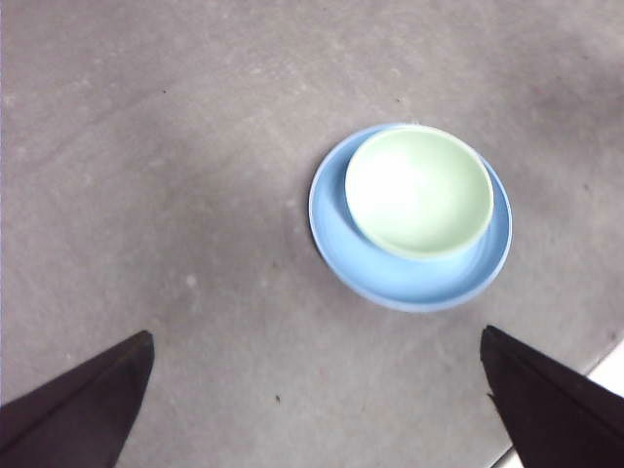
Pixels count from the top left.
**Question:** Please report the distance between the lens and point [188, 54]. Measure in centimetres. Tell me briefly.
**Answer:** Roughly 52.8 cm.

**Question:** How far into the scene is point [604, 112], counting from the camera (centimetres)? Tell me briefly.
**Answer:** Depth: 52.4 cm.

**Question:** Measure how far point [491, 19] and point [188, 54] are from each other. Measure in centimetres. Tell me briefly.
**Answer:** About 38.4 cm.

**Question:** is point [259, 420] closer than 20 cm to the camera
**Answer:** no

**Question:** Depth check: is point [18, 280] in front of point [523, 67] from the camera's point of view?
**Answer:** yes

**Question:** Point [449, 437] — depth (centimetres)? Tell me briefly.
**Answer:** Approximately 38.3 cm.

